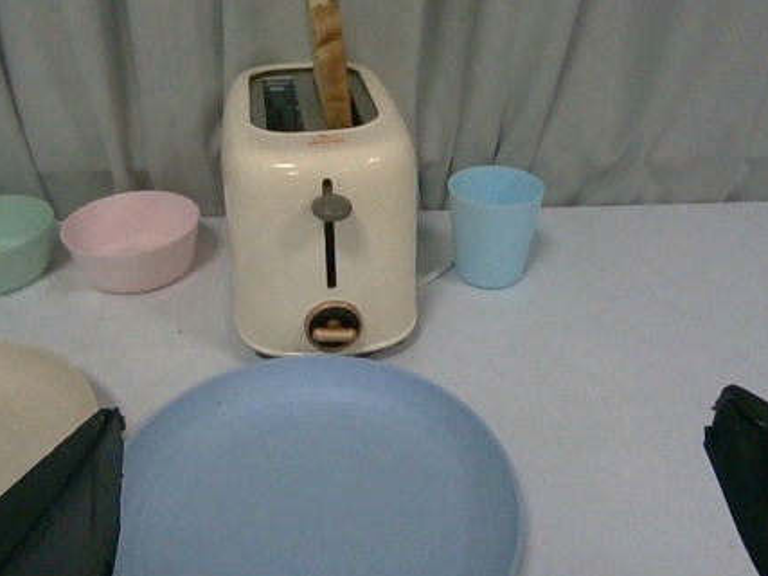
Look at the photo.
- Hey, in this wrist-cam shot, is the blue plate at (321,513) down or up from the toaster?
A: down
B: up
- A: down
- Would the toaster be narrow enough to fit between fingers spread 7 centimetres apart?
A: Yes
B: No
- B: No
